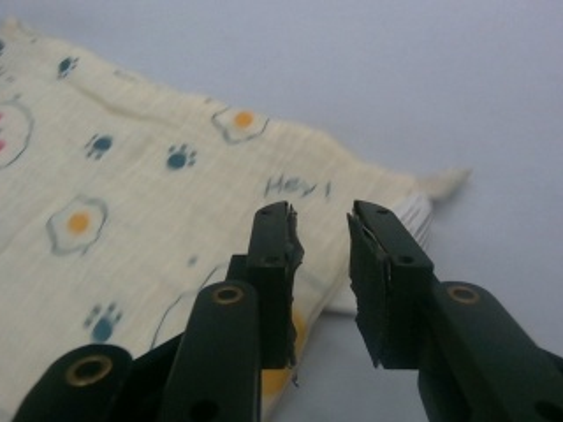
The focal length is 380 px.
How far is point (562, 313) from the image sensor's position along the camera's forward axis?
0.454 ft

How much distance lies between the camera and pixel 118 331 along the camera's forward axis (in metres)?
0.156

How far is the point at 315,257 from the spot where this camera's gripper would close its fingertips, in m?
0.047

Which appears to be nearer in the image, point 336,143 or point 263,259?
point 263,259

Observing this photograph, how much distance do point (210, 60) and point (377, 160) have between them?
12.4cm

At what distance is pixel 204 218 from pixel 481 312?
0.434 ft

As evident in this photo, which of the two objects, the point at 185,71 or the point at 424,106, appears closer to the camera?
the point at 424,106

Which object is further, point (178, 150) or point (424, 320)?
point (178, 150)

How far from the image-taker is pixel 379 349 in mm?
79

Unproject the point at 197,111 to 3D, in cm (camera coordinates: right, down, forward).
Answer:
(-4.6, -5.5, 21.3)

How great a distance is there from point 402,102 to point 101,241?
0.164 m

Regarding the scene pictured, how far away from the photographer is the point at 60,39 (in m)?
0.263

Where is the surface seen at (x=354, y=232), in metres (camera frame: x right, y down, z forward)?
(0.019, 0.006, 0.097)

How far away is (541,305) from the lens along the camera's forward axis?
141 mm

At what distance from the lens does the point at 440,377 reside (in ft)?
0.215

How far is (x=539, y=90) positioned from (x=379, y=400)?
0.565 ft

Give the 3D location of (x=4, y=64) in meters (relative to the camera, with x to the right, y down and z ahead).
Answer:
(-0.184, -0.098, 0.255)

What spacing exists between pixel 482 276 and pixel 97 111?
0.216 m

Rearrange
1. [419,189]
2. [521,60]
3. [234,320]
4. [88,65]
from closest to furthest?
[234,320] → [419,189] → [521,60] → [88,65]

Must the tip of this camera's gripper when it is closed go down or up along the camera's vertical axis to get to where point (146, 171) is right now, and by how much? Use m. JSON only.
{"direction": "up", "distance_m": 0.027}

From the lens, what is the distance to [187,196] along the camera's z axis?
18.5cm

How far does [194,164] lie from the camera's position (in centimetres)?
19.4

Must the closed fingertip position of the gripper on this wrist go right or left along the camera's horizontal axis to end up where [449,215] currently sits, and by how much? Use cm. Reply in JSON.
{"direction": "right", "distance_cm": 6.2}

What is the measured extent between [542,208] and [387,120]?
8.0 centimetres

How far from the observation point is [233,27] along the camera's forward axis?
9.80 inches

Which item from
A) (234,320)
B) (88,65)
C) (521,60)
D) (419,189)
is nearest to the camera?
(234,320)

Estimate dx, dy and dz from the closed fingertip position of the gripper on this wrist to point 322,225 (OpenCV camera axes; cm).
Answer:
(0.7, 0.0, 5.4)
